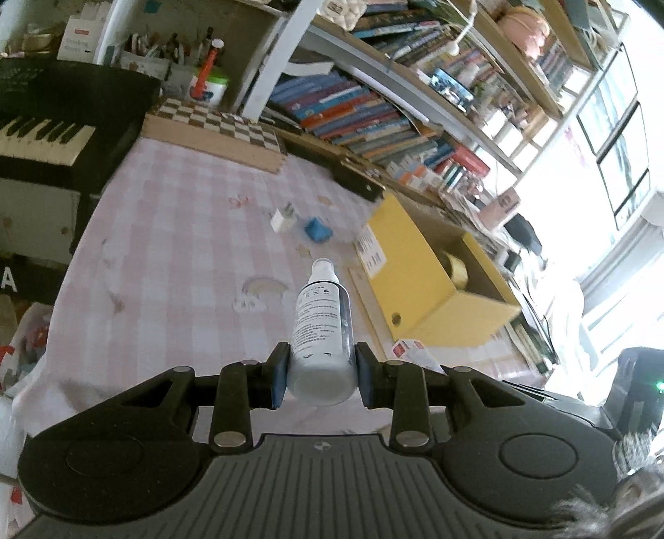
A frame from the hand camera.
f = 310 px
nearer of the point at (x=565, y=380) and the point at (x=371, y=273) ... the point at (x=371, y=273)
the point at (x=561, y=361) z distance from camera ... 192.0 cm
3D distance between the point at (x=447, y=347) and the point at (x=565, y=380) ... 222.2 cm
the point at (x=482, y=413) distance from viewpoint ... 6.5 cm
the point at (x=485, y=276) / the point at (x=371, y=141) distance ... 52.2 cm
